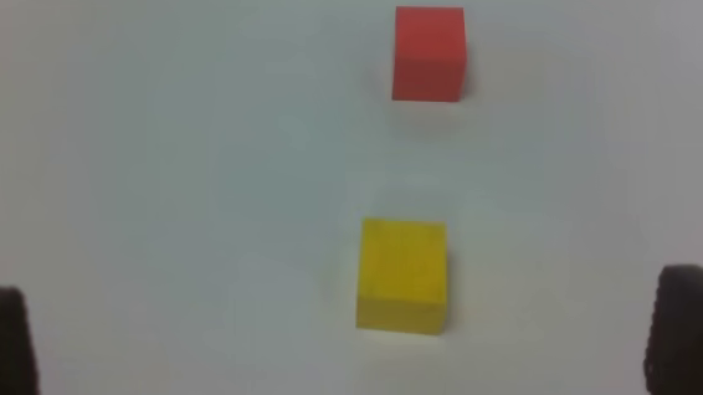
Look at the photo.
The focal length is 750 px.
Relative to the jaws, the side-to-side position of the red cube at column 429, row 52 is 6.9 centimeters to the right.
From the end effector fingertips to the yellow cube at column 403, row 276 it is 23.2 centimeters.
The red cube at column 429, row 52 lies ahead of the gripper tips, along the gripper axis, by 31.2 centimeters.
